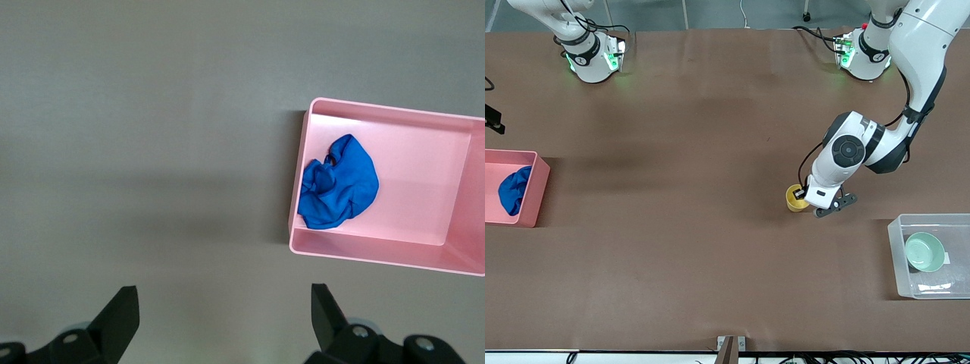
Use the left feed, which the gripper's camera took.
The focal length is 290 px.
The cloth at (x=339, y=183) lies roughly 0.403 meters from the fingertips.
